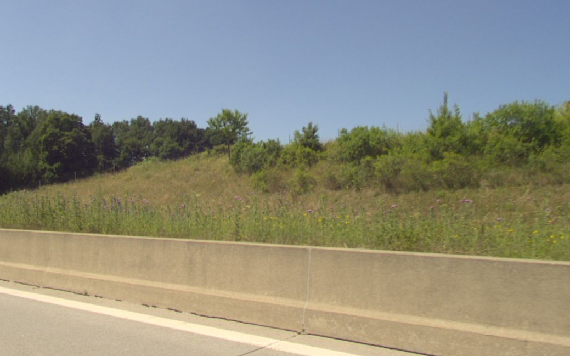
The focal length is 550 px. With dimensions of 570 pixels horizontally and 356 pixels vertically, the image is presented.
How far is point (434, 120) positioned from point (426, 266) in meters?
35.9

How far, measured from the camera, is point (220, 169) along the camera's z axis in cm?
4927

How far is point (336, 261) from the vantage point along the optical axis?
6047 millimetres

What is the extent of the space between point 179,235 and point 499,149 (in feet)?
99.0

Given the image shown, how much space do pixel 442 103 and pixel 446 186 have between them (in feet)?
27.8

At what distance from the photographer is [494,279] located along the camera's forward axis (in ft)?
17.2

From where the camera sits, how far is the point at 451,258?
5474 millimetres

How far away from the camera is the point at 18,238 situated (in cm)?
938

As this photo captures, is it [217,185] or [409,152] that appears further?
[217,185]

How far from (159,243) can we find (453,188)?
28.8m

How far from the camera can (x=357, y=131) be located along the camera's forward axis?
4035 cm

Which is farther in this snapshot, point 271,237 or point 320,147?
point 320,147

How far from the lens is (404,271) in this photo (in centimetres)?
565

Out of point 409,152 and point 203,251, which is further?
point 409,152

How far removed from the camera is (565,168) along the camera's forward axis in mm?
31449

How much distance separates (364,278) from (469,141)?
3174 cm

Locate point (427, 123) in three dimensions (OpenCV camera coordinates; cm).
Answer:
(977, -372, 4075)

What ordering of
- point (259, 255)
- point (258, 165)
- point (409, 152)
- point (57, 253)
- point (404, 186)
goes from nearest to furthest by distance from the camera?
1. point (259, 255)
2. point (57, 253)
3. point (404, 186)
4. point (409, 152)
5. point (258, 165)

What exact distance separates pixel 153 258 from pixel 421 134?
113 ft

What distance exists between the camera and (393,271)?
18.8 ft

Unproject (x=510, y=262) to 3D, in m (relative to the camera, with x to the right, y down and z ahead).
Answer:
(1.95, 0.73, 5.20)

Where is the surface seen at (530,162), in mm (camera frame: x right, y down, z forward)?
(13696, -855, 33895)

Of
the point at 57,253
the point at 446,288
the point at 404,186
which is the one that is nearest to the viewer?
the point at 446,288
